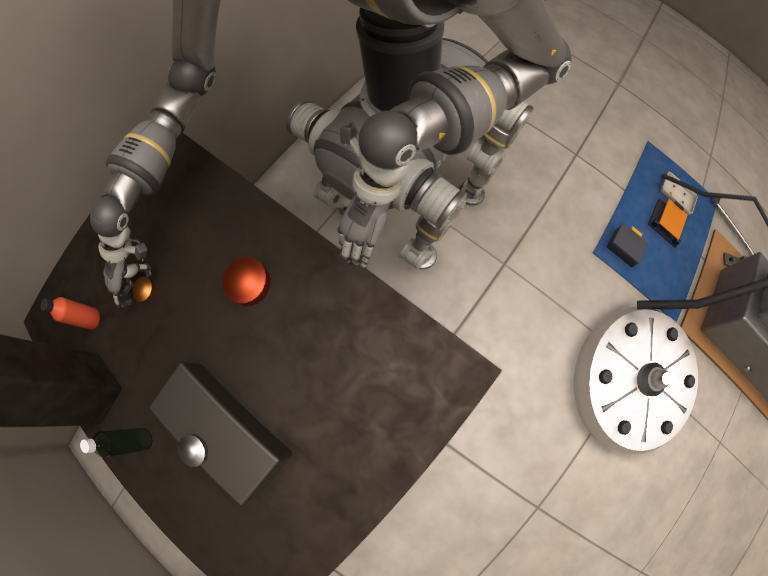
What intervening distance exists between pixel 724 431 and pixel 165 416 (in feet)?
6.11

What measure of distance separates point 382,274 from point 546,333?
594 millimetres

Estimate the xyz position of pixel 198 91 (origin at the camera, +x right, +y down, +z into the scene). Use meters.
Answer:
(-0.346, -0.367, 0.593)

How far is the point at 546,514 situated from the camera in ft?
3.46

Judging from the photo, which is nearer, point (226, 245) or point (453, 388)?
point (453, 388)

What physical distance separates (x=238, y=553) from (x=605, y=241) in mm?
1472

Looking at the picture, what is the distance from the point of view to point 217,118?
1044mm

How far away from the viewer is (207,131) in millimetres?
1045

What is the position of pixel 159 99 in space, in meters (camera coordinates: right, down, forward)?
(-0.410, -0.344, 0.558)

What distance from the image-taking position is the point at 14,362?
1.351 ft

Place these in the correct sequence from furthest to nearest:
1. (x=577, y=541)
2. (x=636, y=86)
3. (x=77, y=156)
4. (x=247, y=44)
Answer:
(x=636, y=86), (x=577, y=541), (x=247, y=44), (x=77, y=156)

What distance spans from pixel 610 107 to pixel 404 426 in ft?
5.50

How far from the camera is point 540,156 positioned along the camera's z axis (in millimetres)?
1374

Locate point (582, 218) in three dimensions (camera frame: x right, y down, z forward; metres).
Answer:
(0.749, -0.262, 1.300)

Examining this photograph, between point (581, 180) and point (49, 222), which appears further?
point (581, 180)

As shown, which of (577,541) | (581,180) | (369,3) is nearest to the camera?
(369,3)

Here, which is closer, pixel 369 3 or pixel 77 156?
pixel 369 3

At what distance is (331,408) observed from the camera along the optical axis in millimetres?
639

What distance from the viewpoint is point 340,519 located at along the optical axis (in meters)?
0.59

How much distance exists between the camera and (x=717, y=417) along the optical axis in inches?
41.77

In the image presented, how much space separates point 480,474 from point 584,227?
3.132ft

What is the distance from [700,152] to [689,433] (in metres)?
1.31

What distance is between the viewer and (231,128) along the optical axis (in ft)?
3.69
